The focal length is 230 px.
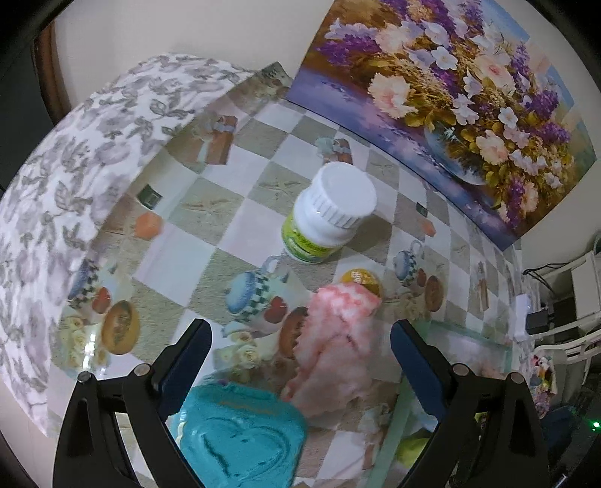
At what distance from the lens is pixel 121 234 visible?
0.177m

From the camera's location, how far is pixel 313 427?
18.5 cm

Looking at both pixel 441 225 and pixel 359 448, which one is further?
pixel 441 225

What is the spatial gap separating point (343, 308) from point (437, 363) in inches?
5.26

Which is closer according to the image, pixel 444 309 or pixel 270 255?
pixel 270 255

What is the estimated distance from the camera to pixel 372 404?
0.684 feet

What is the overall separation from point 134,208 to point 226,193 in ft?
0.339

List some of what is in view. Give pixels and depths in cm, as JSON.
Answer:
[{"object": "tray", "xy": [390, 432], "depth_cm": 19.3}, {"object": "blurred teal case", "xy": [239, 435], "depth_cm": 9.6}]

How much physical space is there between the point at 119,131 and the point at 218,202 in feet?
0.704

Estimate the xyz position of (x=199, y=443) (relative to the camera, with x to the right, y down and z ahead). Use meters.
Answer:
(-0.055, 0.102, 0.087)

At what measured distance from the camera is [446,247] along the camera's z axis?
32.0 cm

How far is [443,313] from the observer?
0.910ft

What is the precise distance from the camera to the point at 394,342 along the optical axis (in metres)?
0.106

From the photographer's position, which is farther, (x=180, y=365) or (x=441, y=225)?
(x=441, y=225)

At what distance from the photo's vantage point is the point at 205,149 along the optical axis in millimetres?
243

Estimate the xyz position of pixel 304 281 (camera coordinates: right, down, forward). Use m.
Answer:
(0.005, 0.024, 0.234)

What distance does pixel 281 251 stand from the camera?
237mm

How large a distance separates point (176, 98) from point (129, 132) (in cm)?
10.1
